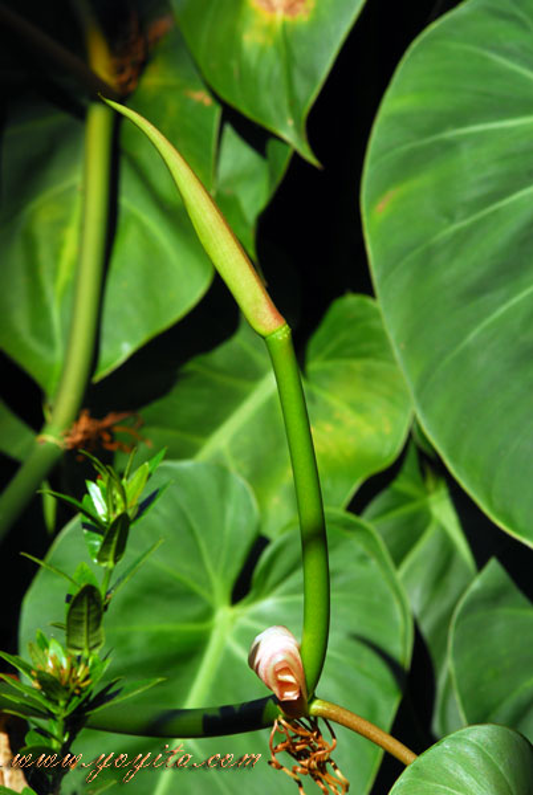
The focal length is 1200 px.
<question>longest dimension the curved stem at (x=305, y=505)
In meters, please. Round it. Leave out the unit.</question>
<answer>0.18</answer>
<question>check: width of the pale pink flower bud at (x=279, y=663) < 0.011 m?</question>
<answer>No.</answer>
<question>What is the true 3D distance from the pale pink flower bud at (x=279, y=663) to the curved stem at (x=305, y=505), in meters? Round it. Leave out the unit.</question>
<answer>0.08</answer>
